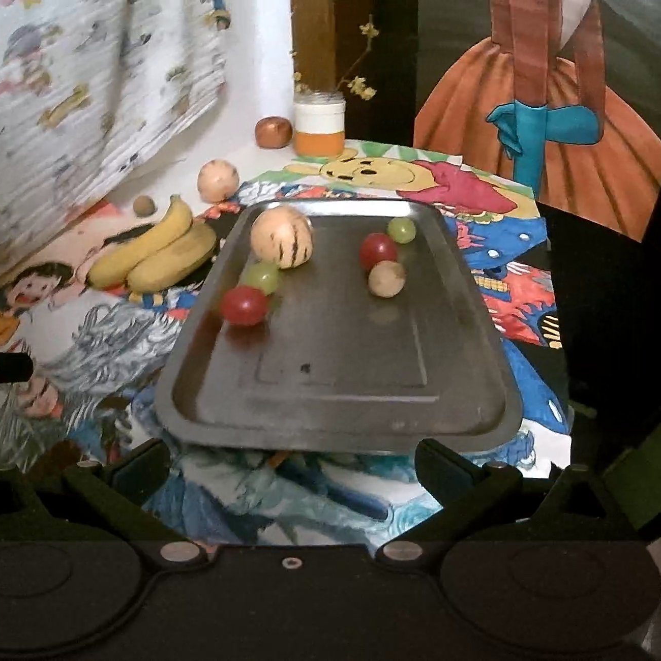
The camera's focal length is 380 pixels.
Who is nearer to the camera, the dark metal tray at (338, 365) or the striped pale melon-like fruit at (282, 236)?
=> The dark metal tray.
What gripper opening do I need for the striped pale melon-like fruit at (282, 236)?
=> 5.0 cm.
How distant is the dark metal tray at (338, 365) from the striped pale melon-like fruit at (282, 236)?
=> 11.9 cm.
What's the camera's distance to the small tan fruit at (386, 278)?
=> 26.3 cm.
Distance of the green grape at (262, 276) from the lens?
=> 27.6 cm.
